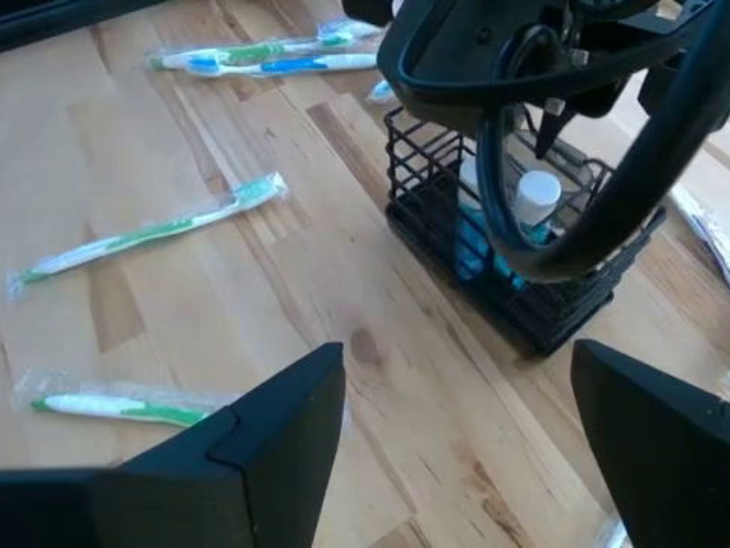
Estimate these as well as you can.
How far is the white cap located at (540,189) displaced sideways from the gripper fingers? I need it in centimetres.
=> right 5.3 cm
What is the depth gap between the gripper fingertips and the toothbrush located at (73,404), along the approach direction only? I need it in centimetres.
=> 15.2 cm
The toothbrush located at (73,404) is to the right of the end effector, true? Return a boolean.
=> false
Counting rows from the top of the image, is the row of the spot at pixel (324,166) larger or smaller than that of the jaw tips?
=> smaller
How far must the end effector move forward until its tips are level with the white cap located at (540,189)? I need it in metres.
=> 0.164 m
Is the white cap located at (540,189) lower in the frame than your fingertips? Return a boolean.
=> false
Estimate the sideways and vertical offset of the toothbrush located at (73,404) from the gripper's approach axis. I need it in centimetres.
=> left 22.1 cm, down 12.2 cm
